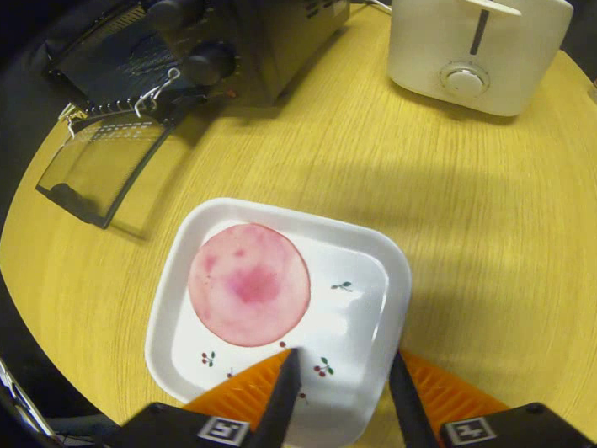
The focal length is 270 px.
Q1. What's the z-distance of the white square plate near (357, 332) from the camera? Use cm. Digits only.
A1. 13.8

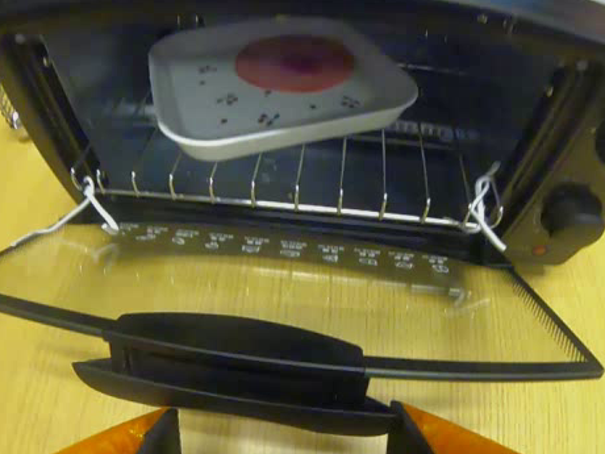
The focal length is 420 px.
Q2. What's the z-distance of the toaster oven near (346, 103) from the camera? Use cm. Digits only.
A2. 24.9

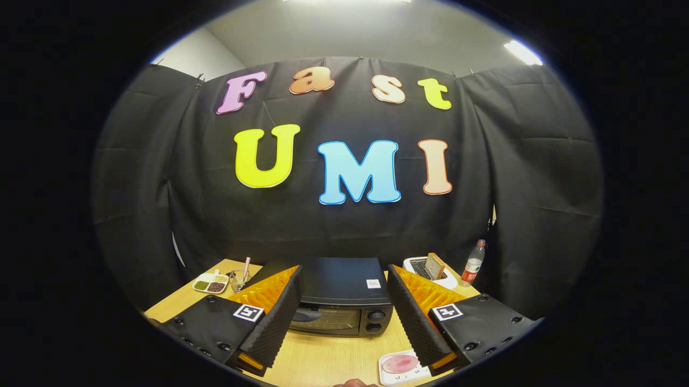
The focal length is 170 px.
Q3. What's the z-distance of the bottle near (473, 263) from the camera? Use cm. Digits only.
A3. 43.8

